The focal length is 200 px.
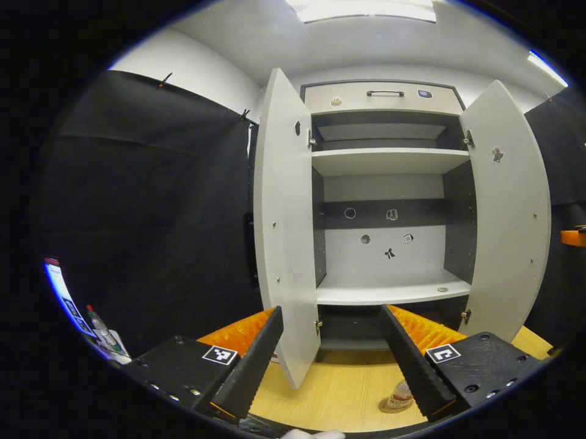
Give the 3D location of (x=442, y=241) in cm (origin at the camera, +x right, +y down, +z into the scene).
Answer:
(56.3, 9.8, 58.1)

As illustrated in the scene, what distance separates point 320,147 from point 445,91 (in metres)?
0.492

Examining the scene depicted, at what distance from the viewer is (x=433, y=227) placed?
0.595 metres

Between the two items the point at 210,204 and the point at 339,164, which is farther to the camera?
the point at 210,204

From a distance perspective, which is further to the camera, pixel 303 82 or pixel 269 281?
pixel 303 82

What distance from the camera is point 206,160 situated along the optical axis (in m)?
0.879

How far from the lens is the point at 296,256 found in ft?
1.225

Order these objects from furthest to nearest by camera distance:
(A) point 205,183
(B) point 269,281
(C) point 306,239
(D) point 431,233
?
(A) point 205,183
(D) point 431,233
(C) point 306,239
(B) point 269,281

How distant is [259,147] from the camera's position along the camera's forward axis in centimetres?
26.2

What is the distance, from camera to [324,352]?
0.560 meters

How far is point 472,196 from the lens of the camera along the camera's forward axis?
364mm

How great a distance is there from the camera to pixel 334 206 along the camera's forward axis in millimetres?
725

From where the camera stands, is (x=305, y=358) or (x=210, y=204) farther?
(x=210, y=204)

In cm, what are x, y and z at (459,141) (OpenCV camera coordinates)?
(47.7, -27.6, 37.8)

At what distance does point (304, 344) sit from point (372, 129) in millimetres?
745

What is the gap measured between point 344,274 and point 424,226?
0.375 metres

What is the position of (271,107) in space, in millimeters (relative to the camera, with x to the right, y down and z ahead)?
(-45, -205, 268)

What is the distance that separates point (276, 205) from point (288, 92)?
10.72 inches

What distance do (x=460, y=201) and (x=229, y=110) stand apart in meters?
1.241

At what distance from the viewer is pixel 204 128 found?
32.69 inches

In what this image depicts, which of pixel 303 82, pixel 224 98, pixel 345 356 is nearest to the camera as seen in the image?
pixel 345 356

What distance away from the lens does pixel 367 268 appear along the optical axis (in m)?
0.687

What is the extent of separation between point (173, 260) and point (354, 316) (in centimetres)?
79.6
